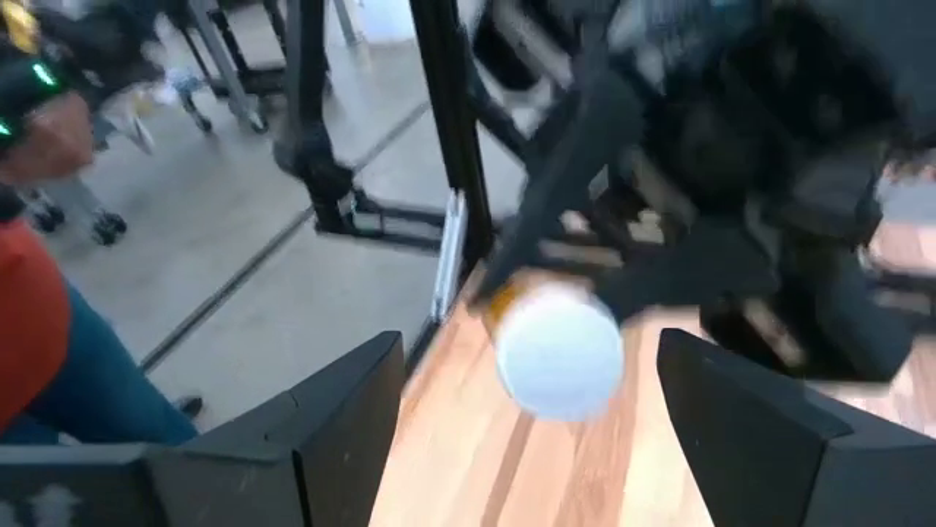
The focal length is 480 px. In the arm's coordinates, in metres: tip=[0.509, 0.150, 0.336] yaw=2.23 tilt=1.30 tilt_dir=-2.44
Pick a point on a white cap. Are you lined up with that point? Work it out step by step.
White cap: at (557, 341)
Going straight down, the gripper lands at: (522, 347)
Error right in the picture ≈ 0.007 m
Error up in the picture ≈ -0.004 m
Picture right, in the arm's axes = (cos(yaw), sin(yaw)) = (cos(2.23), sin(2.23)) = (-0.612, 0.790)
Picture up, in the arm's axes = (-sin(yaw), cos(yaw)) = (-0.790, -0.612)
Move = error right * picture right + error up * picture up = 0.007 * (-0.612, 0.790) + (-0.004) * (-0.790, -0.612) = (-0.001, 0.008) m
Goal = tip + move = (0.509, 0.150) + (-0.001, 0.008) = (0.508, 0.158) m
Distance to move = sqrt((-0.001)^2 + 0.008^2) = 0.008 m
Lined up (within 0.02 m)? 0.008 < 0.02, so yes
